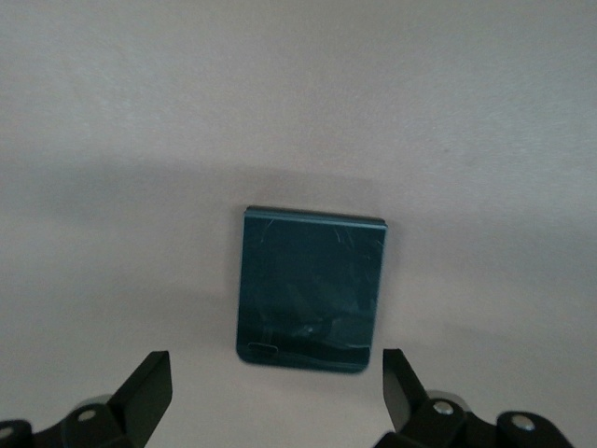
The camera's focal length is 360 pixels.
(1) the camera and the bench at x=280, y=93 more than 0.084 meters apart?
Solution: yes
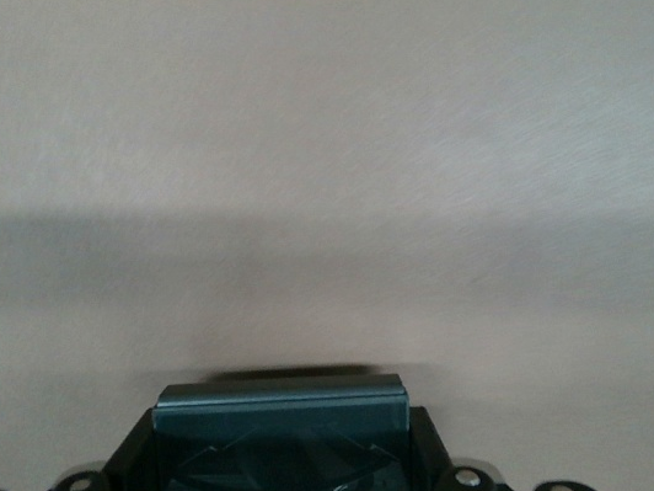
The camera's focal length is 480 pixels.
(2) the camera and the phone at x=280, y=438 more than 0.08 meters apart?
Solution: yes
